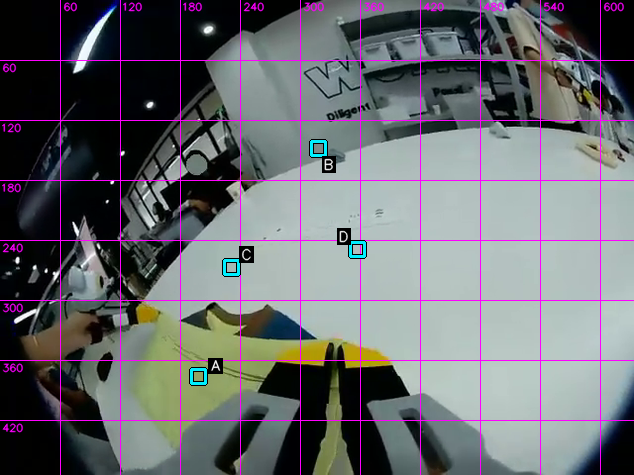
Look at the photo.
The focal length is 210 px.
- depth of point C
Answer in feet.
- 1.3 ft
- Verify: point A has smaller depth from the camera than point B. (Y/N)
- Y
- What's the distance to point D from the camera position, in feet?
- 0.9 ft
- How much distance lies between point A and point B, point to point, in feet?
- 8.6 ft
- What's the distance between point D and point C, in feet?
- 0.8 ft
